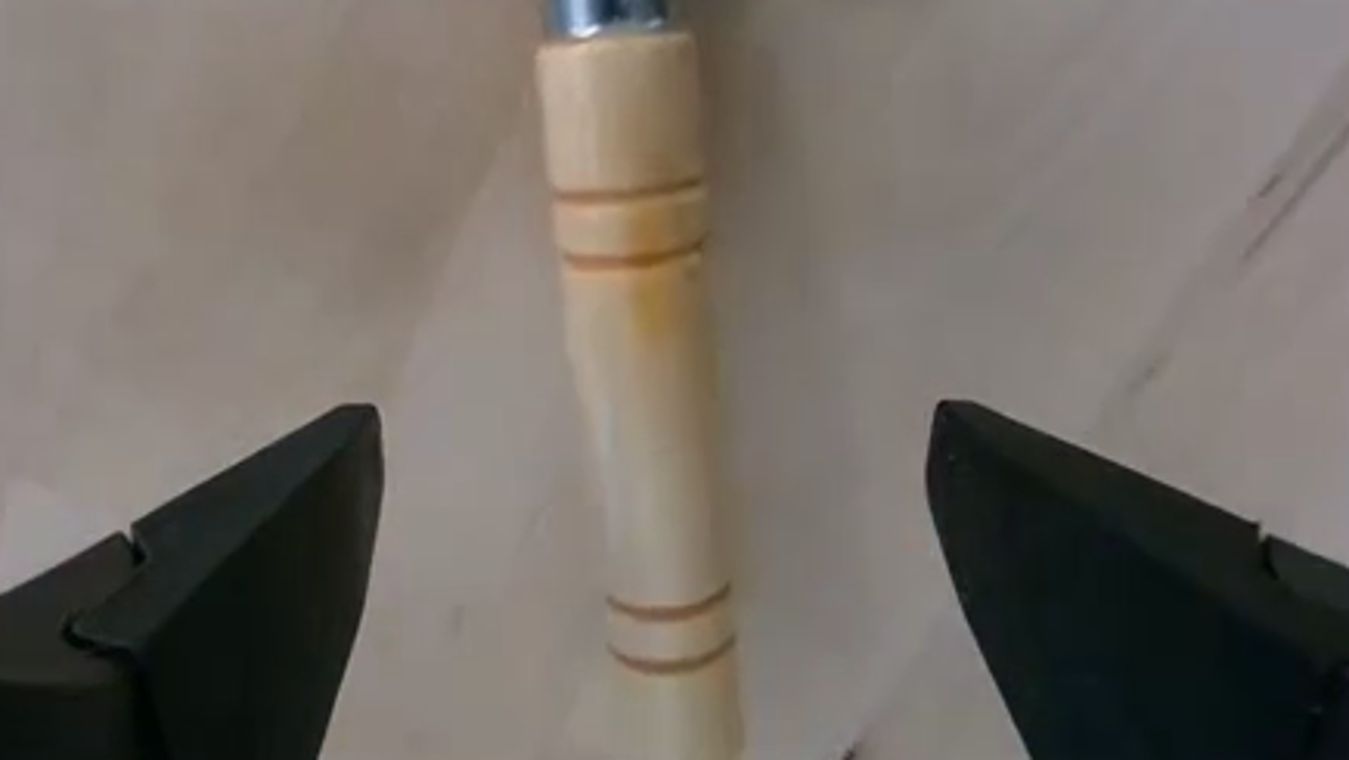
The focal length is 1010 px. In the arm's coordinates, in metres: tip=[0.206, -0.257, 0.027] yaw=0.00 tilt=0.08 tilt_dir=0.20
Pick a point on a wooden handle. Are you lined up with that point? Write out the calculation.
Wooden handle: at (624, 333)
Spot straight below the gripper: (641, 424)
Gap right in the image ≈ -0.002 m
Gap up in the image ≈ 0.010 m
Image right, in the arm's axes = (cos(yaw), sin(yaw)) = (cos(0.00), sin(0.00)) = (1.000, 0.000)
Image up, in the arm's axes = (-sin(yaw), cos(yaw)) = (0.000, 1.000)
Move = gap right × image right + gap up × image up = -0.002 × (1.000, 0.000) + 0.010 × (0.000, 1.000) = (-0.002, 0.010) m
New position = tip + move = (0.206, -0.257) + (-0.002, 0.010) = (0.204, -0.247) m
Distance to move = √((-0.002)² + 0.010²) = 0.010 m
Lined up (within 0.02 m)? 0.010 < 0.02, so yes
